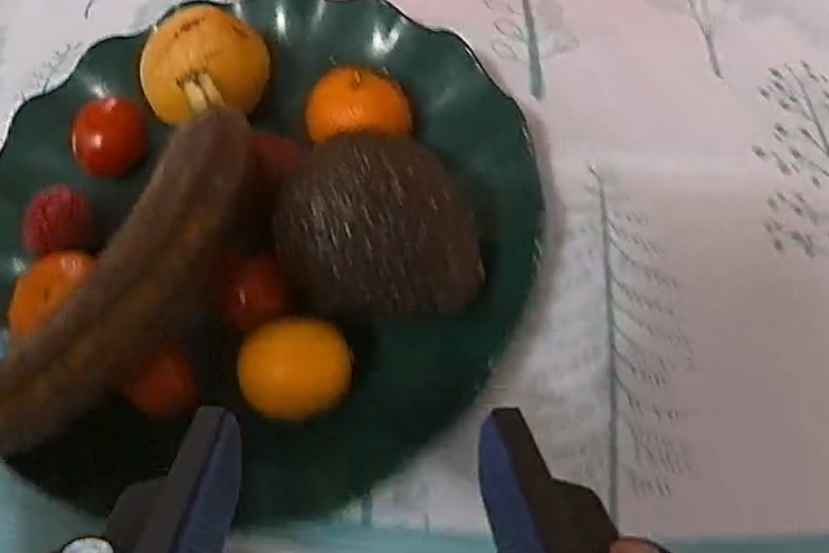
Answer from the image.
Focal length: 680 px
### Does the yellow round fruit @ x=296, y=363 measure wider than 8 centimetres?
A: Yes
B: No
B

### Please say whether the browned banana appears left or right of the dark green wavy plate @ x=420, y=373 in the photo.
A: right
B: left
B

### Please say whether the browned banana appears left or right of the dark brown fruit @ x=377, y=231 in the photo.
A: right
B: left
B

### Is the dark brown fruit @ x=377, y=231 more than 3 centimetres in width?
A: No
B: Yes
B

